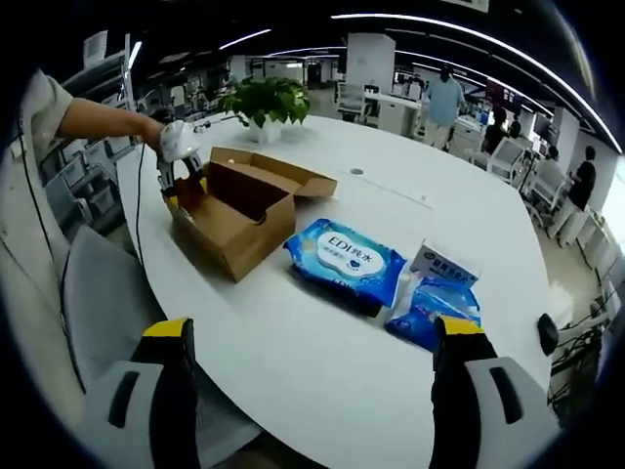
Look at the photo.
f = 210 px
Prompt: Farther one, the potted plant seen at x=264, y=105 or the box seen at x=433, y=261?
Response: potted plant

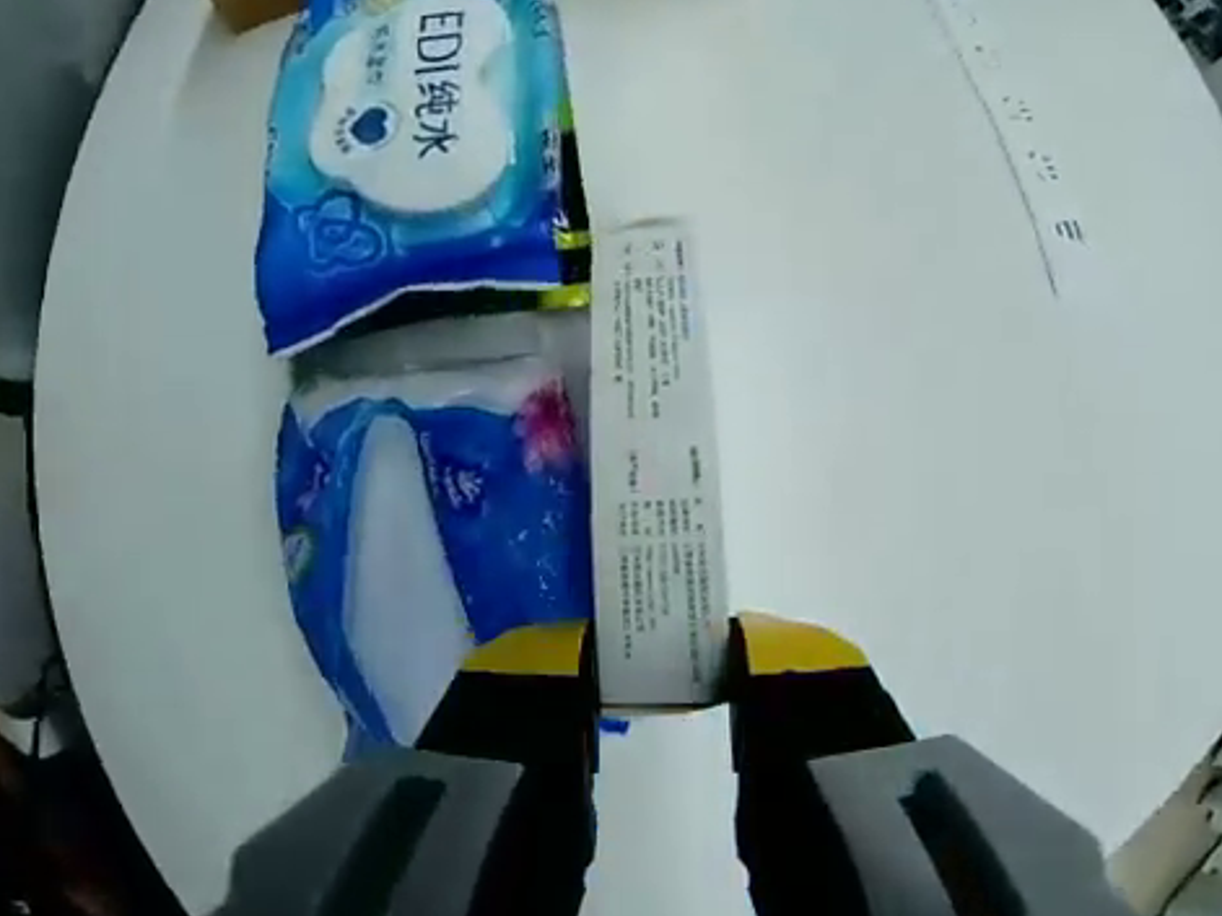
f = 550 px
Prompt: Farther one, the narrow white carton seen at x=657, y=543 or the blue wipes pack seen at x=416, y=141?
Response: blue wipes pack

